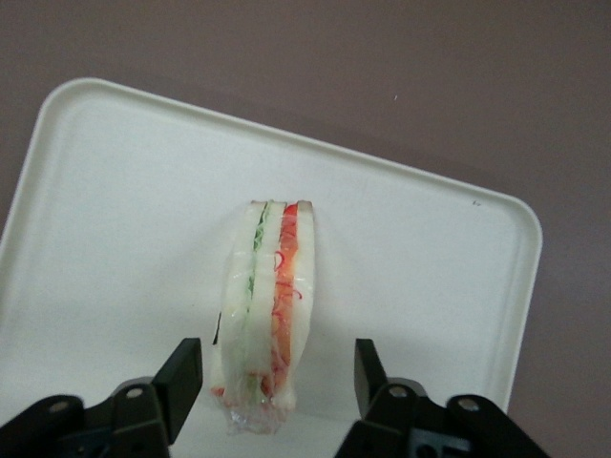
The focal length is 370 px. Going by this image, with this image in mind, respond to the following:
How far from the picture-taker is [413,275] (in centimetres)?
28.0

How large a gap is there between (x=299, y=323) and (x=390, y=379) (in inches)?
3.15

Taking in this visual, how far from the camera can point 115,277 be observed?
0.841ft

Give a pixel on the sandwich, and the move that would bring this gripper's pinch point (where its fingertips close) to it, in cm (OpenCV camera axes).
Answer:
[268,305], offset (-0.8, -1.5, 2.9)

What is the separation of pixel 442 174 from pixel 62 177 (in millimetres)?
278

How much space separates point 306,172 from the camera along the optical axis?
27.5 cm

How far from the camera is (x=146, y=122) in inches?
10.36

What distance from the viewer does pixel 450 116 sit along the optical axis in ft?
0.96

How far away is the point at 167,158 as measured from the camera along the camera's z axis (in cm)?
26.4

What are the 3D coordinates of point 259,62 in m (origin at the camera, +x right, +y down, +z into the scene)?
(-0.037, -0.129, 0.277)

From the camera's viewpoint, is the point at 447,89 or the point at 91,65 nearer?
the point at 91,65

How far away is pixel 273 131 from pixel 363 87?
7.9 cm

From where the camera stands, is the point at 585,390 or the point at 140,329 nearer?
the point at 140,329

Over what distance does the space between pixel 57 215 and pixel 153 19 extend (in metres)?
0.16

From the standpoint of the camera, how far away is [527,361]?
291 millimetres

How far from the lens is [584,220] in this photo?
0.989 feet

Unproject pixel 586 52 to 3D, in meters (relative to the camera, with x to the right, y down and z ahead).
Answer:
(0.233, -0.151, 0.308)
